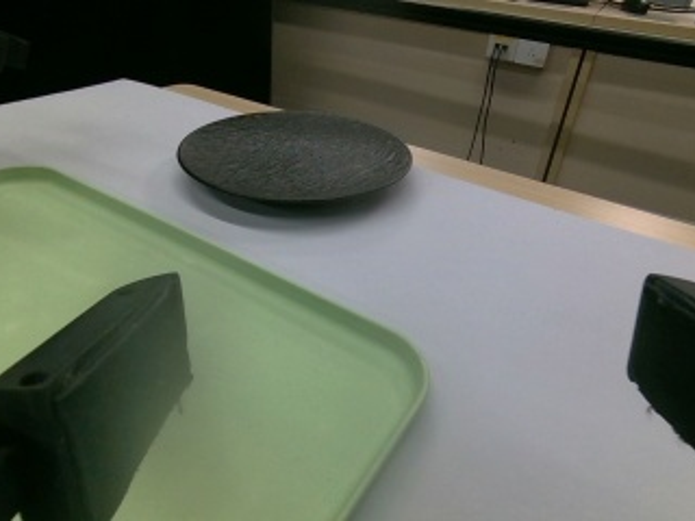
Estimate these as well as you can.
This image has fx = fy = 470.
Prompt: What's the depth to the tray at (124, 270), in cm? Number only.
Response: 29.9

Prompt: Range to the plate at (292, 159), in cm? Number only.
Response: 44.9

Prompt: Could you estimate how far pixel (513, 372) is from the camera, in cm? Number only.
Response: 25.2

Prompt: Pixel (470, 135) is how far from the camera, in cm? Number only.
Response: 154.1

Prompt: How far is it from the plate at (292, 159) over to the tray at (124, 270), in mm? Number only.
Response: 201

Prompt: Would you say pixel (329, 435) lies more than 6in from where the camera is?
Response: yep

